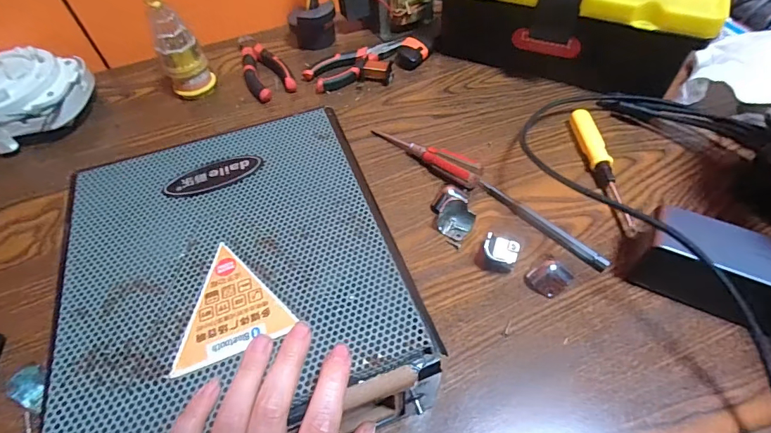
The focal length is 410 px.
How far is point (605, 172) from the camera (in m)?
0.40
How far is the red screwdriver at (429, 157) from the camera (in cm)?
42.7
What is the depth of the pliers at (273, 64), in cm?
53.9
